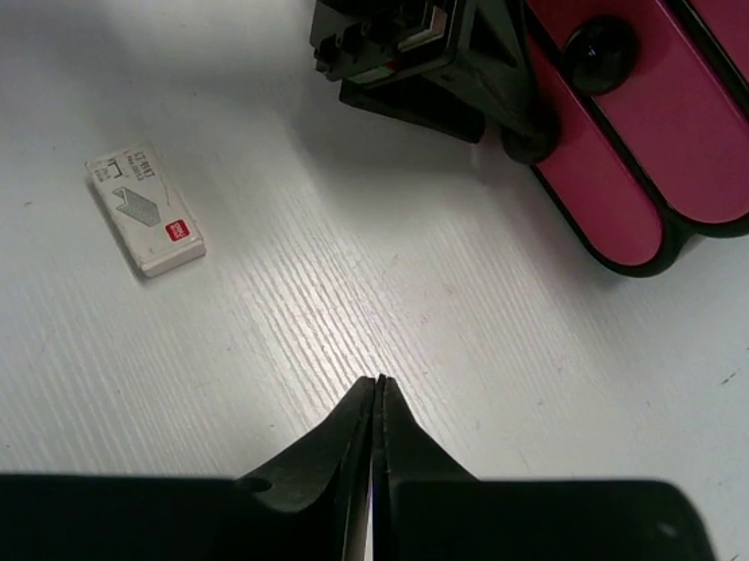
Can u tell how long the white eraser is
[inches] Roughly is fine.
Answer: 2
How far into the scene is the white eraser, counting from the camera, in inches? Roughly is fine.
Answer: 9
